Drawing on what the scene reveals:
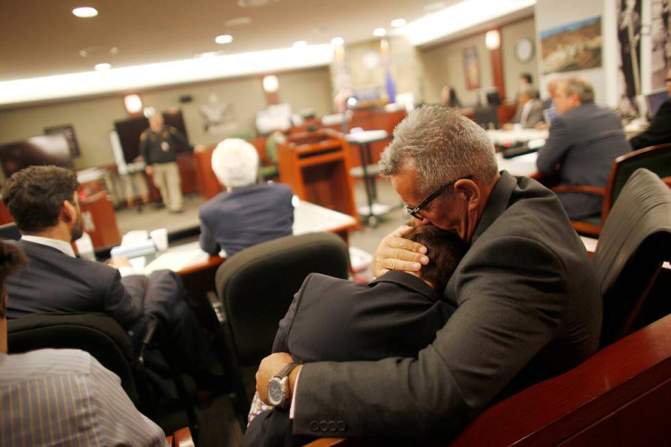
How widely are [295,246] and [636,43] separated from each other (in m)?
5.01

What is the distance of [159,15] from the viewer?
14.6ft

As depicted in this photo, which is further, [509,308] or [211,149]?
[211,149]

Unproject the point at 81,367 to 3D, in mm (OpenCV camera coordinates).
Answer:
(-464, 263, 781)

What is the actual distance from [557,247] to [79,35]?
5.56m

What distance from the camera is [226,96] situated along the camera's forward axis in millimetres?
10109

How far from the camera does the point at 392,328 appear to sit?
0.82 m

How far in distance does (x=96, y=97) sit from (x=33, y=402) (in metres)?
9.97

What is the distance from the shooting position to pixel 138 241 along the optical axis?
2.53 meters

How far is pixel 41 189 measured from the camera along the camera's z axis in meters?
1.62

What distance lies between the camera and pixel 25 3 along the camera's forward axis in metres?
3.41

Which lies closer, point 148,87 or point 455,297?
point 455,297

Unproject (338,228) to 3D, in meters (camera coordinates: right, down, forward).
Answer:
(0.02, 0.03, 2.48)

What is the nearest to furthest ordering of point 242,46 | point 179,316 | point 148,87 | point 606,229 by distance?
point 606,229
point 179,316
point 242,46
point 148,87

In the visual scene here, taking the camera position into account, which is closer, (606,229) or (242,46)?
(606,229)

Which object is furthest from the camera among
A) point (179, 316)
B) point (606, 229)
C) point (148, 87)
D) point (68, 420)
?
point (148, 87)

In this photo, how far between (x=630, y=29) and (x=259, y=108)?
7753 millimetres

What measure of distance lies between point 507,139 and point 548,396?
4.22 meters

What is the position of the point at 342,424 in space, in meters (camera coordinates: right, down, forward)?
(0.01, 0.36, 0.76)

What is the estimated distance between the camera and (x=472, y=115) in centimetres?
697

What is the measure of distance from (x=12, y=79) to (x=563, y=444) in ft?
30.9

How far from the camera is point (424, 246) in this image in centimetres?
97

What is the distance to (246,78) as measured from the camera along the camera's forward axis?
1015 centimetres
